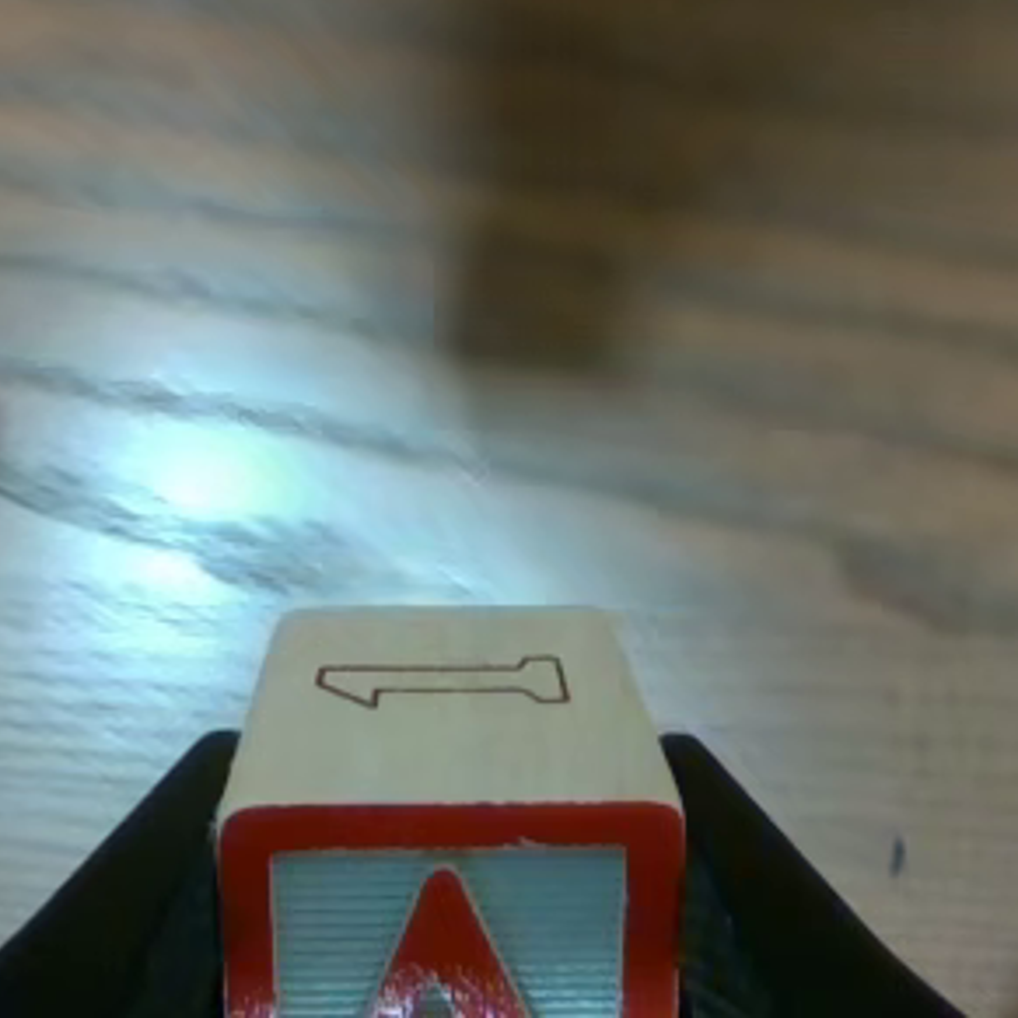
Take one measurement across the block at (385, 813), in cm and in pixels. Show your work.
Physical size ~ 2.9 cm
Edge pixels: (218, 813), (680, 813)
Apparent size = 680 - 218 = 462 px
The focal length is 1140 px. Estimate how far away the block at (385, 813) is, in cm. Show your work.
Distance from the camera = focal length * physical size / apparent size = 1140 * 2.9 / 462 = 7.2 cm
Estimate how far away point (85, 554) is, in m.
0.146
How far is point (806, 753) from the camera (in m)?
0.150
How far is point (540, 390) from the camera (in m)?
0.134
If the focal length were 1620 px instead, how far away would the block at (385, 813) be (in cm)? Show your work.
Distance from the camera = focal length * physical size / apparent size = 1620 * 2.9 / 462 = 10.2 cm
